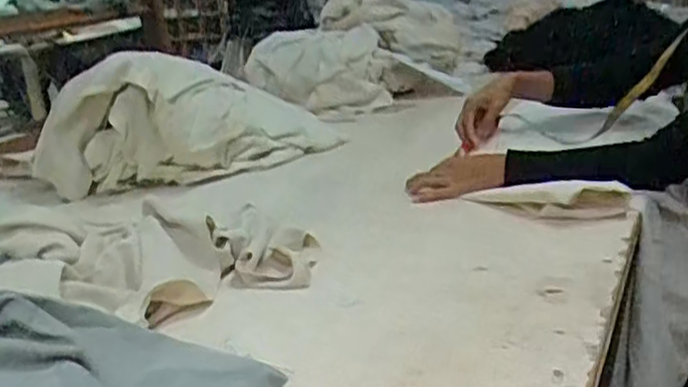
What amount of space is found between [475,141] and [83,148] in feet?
2.096

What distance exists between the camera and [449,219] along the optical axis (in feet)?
3.235

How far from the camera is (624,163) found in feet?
3.184

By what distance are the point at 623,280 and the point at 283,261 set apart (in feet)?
1.212

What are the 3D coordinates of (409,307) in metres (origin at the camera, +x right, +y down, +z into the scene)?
(0.063, 0.109, 0.691)

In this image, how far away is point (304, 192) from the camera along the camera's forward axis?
1.129 meters

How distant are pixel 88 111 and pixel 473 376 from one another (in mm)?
833

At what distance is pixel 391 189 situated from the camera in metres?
1.121

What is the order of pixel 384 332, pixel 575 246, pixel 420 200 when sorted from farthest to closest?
pixel 420 200 > pixel 575 246 > pixel 384 332

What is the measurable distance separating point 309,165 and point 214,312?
50.6cm

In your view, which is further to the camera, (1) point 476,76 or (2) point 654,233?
(1) point 476,76

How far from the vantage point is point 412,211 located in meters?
1.016

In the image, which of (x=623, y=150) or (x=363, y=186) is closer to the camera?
(x=623, y=150)

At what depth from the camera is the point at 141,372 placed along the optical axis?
22.70 inches

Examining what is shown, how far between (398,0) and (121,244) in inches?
46.27

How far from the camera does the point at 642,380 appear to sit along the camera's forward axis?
3.189 ft

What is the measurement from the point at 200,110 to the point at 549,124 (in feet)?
1.874

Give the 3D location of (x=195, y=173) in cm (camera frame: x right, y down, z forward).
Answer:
(-25.3, -3.3, 123.2)

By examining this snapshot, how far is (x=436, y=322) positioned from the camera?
659mm

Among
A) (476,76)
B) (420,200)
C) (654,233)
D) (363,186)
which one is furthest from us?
(476,76)

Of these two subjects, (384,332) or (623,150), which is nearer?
(384,332)

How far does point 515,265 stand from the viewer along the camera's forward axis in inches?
30.75

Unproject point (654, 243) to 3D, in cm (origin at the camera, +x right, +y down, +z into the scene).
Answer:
(39.8, 6.4, 92.4)
